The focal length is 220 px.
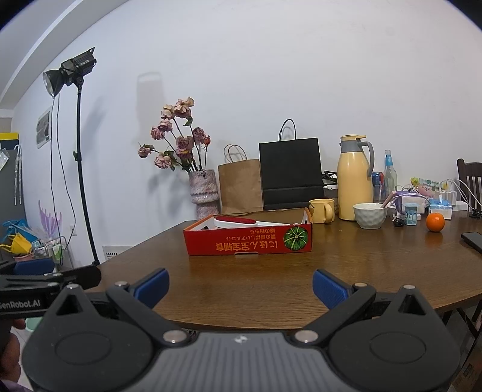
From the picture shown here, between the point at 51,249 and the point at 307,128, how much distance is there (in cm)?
200.9

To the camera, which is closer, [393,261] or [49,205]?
[393,261]

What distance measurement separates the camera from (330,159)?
94.3cm

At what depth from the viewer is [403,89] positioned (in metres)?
0.759

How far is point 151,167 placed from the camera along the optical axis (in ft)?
3.869

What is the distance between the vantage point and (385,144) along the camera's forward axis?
855 mm

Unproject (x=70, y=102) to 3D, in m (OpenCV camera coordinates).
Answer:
(-1.433, -0.964, 1.267)

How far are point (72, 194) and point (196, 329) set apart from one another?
1.748 metres

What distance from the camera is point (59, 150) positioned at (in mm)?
1385

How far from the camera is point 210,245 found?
0.565 meters

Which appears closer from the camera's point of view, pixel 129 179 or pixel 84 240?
pixel 129 179

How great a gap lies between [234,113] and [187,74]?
38.3cm

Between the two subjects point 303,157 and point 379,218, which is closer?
point 379,218

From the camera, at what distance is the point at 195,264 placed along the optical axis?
0.527 m

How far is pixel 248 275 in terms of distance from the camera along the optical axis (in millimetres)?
440

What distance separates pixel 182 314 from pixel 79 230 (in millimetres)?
1660

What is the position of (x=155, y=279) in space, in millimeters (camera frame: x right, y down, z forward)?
(-48, 34, 115)
